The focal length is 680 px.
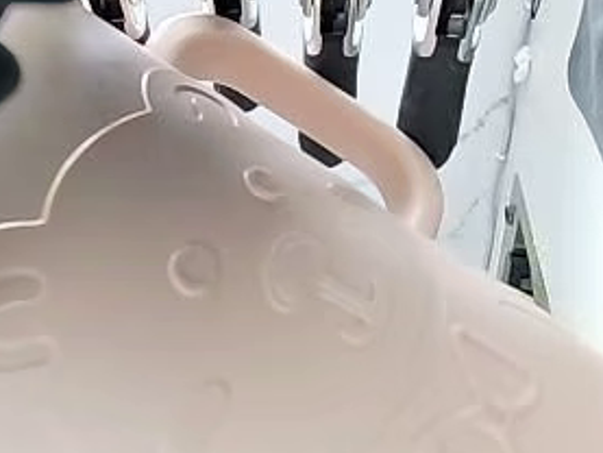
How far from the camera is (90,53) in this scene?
0.096 metres

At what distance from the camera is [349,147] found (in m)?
0.138

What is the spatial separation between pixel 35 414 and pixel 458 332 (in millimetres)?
54

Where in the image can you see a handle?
(303, 116)

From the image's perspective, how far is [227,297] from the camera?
0.276 ft

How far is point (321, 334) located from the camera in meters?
0.086

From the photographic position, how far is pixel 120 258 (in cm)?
8.3

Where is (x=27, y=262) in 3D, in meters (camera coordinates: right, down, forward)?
(-0.032, 0.004, 0.079)

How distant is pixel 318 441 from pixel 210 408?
0.014 metres

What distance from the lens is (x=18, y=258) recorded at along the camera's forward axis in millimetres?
78

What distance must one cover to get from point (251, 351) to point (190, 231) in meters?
0.017

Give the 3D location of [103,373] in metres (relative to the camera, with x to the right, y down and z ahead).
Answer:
(-0.022, 0.016, 0.077)

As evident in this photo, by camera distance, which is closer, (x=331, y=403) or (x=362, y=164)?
(x=331, y=403)

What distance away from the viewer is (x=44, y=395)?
0.074 metres

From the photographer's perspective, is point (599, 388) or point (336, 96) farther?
point (336, 96)

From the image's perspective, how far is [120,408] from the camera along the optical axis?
0.076 meters

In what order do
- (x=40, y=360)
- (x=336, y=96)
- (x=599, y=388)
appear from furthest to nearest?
(x=336, y=96), (x=599, y=388), (x=40, y=360)
